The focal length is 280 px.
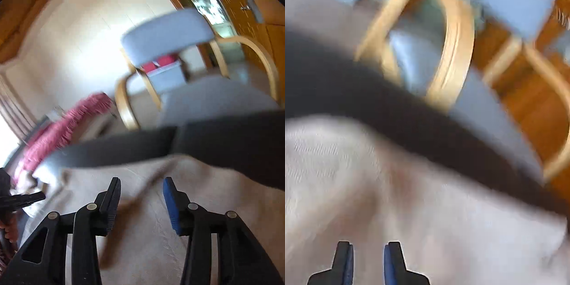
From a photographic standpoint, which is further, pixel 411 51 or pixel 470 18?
pixel 411 51

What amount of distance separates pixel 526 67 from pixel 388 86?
5.633ft

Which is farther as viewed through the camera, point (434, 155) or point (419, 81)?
point (419, 81)

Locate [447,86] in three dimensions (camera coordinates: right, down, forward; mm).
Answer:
(27, -72, 360)

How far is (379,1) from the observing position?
7.550ft

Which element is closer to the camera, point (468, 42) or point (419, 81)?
point (468, 42)

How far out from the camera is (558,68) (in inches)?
59.22

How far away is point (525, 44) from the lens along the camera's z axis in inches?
33.98

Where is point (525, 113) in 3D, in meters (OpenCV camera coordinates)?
(0.587, -0.180, 1.621)

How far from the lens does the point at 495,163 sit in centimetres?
35.4

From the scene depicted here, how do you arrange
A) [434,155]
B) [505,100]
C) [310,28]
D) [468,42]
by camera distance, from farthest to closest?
[505,100] > [310,28] > [468,42] > [434,155]

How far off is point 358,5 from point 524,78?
1.31m

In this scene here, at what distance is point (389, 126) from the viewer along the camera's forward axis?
259 millimetres

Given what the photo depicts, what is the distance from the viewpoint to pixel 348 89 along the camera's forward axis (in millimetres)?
251

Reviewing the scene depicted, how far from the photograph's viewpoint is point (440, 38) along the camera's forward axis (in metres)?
2.71

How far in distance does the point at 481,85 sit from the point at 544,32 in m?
1.54

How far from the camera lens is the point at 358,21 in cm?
174.1

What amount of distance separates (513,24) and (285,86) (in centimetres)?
74.5

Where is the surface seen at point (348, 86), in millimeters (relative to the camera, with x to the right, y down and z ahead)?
(-72, -54, 252)

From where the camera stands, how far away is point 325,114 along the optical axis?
21.7 centimetres

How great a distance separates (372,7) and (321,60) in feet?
6.96

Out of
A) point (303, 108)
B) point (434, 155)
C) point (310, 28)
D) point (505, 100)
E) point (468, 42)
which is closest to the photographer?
point (303, 108)
